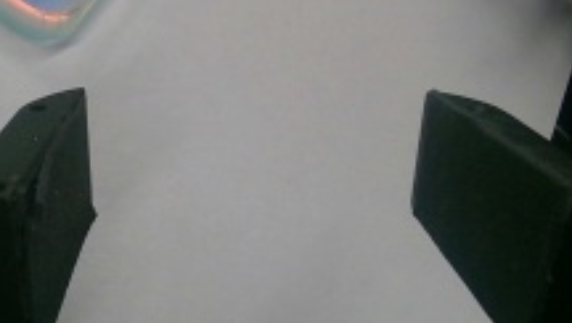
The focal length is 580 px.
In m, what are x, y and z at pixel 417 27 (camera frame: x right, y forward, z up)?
(0.062, 0.287, 0.065)

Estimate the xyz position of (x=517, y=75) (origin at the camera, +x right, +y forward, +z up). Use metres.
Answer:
(0.122, 0.327, 0.047)

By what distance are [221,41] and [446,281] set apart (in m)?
0.119

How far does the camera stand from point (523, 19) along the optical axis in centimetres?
36.2

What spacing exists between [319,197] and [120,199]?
73 millimetres

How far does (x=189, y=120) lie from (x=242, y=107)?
0.023 metres

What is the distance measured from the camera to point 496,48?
0.325m

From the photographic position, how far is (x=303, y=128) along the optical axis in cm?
21.0

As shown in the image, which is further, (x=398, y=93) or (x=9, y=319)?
(x=398, y=93)

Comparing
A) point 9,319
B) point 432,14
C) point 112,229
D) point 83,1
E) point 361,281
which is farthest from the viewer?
point 432,14

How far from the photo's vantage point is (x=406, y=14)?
286 mm

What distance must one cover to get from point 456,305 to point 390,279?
0.102 feet

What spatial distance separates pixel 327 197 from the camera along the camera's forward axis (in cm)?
20.4

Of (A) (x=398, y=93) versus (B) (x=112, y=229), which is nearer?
(B) (x=112, y=229)

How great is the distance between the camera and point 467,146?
3.79 inches

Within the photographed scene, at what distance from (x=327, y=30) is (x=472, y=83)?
3.60 inches

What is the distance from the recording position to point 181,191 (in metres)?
0.168

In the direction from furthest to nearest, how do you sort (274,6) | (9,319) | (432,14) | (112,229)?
1. (432,14)
2. (274,6)
3. (112,229)
4. (9,319)

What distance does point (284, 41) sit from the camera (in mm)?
224

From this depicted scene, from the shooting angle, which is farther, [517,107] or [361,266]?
[517,107]

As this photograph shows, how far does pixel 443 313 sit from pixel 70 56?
6.05 inches

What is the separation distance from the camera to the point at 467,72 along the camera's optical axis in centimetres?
29.6

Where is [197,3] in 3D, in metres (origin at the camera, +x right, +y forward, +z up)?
(-0.032, 0.204, 0.057)
